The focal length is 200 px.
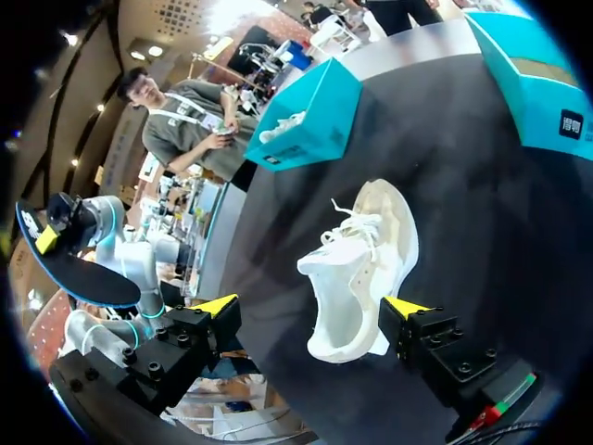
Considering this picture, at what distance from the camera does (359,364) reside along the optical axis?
268 mm

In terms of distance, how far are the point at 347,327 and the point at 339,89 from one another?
544mm

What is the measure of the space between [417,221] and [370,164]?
17.1cm

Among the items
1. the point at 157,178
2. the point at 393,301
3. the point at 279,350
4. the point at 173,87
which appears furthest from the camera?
the point at 157,178

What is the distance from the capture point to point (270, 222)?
640 mm

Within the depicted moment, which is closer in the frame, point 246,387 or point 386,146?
point 386,146

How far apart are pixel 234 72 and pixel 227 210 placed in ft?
19.351

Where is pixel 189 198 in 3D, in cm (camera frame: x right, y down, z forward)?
(-211.4, -51.2, 293.4)

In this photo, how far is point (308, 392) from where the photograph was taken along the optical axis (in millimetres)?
314

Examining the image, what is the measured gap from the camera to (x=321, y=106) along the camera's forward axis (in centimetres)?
39.5

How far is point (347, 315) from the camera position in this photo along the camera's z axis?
10.00 inches

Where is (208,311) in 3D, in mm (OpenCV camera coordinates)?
(-52, 43, 84)

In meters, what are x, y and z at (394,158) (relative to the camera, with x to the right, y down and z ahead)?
(0.168, -0.139, 0.345)

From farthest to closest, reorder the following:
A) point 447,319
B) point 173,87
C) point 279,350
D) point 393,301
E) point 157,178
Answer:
point 157,178 > point 173,87 > point 279,350 > point 393,301 > point 447,319

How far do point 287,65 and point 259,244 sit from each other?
7.129 meters

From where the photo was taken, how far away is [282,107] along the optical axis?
70.9 centimetres

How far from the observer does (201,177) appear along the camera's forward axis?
141.2 centimetres

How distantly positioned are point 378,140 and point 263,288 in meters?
0.508

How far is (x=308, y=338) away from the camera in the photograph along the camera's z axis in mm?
373

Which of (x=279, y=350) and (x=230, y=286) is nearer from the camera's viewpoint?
(x=279, y=350)

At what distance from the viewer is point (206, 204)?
129.0 cm

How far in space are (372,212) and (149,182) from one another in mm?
7093

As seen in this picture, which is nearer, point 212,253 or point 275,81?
point 212,253
